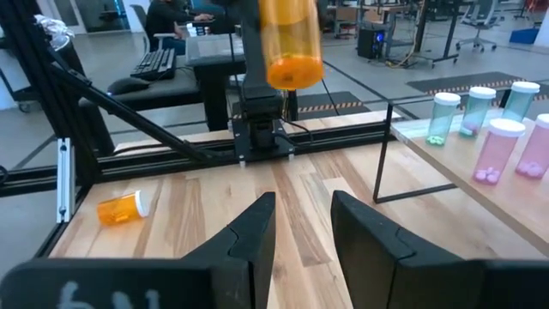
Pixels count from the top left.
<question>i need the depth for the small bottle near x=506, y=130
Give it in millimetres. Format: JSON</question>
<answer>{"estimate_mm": 262}</answer>
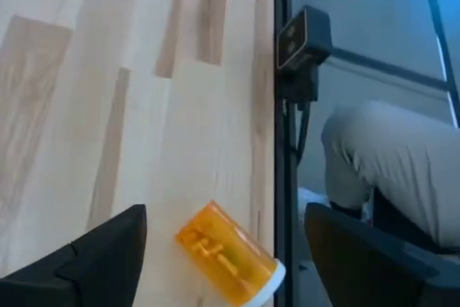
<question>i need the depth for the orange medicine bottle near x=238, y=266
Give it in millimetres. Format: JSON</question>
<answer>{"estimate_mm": 193}</answer>
